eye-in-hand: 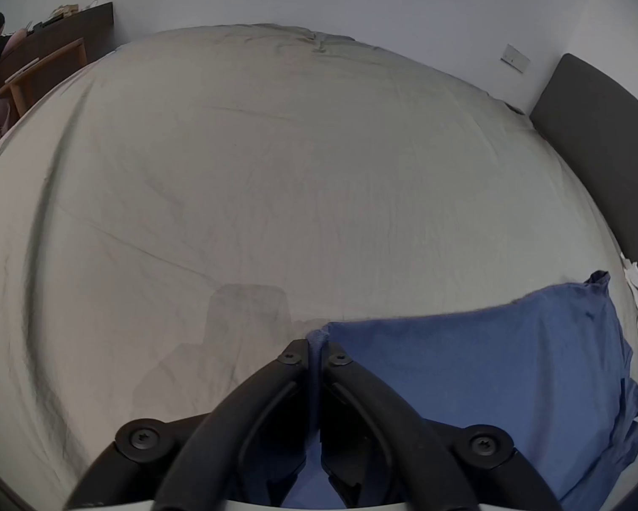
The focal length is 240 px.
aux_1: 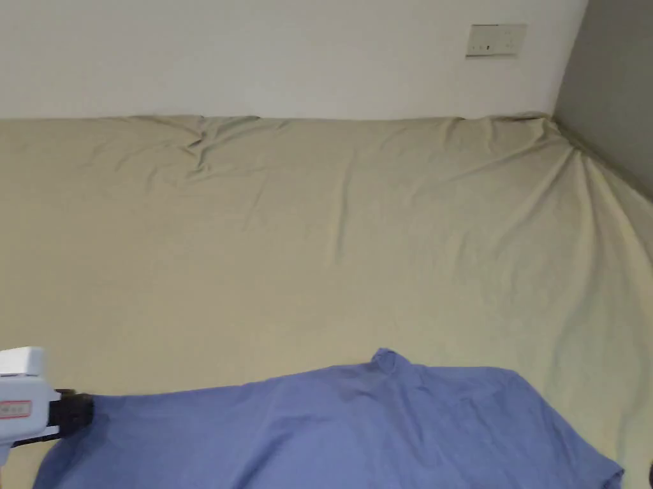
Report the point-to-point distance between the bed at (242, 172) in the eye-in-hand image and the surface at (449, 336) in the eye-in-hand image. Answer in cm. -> 22.3 cm
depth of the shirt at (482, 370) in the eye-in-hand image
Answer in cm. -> 15.0 cm
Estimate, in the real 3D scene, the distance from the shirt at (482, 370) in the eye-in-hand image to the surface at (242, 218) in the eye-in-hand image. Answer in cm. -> 22.7 cm
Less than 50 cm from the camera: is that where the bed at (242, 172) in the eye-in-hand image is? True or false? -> true
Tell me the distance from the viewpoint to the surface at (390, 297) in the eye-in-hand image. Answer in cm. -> 16.8 cm
